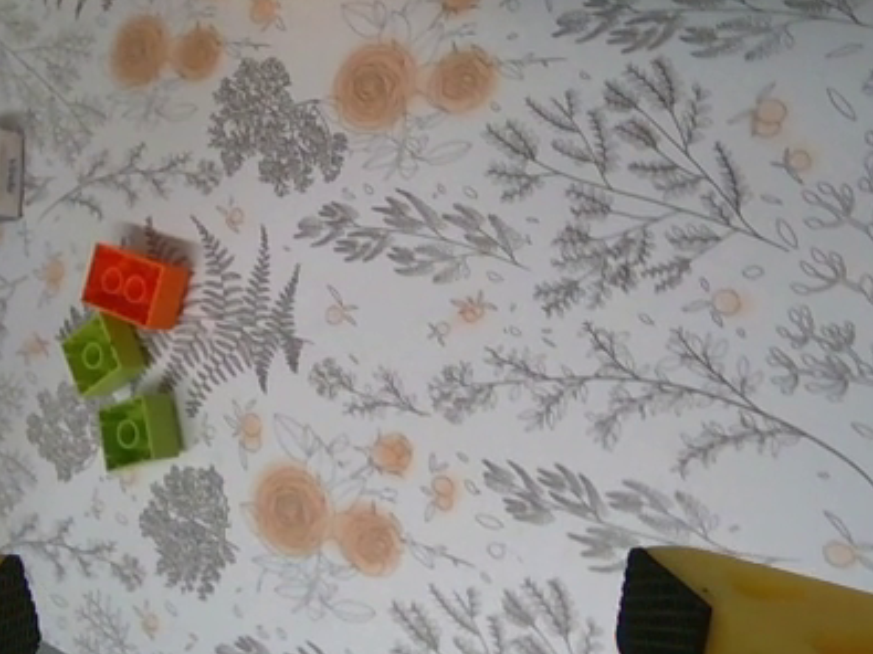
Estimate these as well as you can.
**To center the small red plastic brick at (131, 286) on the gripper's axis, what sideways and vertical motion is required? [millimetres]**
The gripper should go 90 millimetres to the left and 117 millimetres down.

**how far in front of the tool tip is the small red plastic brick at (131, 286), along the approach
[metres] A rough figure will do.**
Approximately 0.31 metres.

